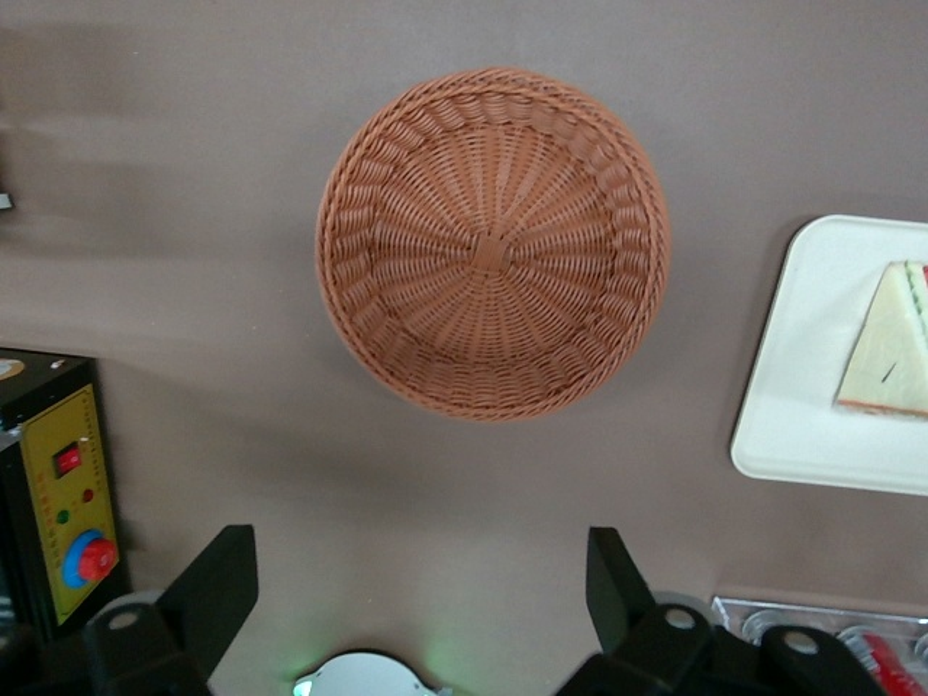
### Measure the width of the round reddish-brown wicker basket @ [495, 238] from the image. Tell me briefly.
0.286 m

